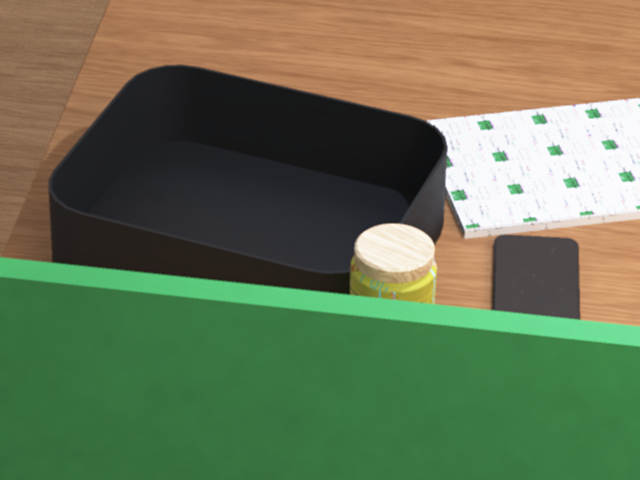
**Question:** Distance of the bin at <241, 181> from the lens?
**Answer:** Estimated at 2.35 m.

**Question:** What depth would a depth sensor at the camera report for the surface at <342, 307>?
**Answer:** It's roughly 1.66 m from the lens.

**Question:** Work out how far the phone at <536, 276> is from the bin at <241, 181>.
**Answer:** Around 0.29 m, point to point.

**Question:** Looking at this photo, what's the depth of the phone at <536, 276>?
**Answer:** Somewhere near 2.24 m.

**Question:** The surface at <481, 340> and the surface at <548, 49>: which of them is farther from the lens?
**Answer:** My answer is the surface at <548, 49>.

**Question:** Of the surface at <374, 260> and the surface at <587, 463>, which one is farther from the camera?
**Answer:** The surface at <374, 260>, it's more distant.

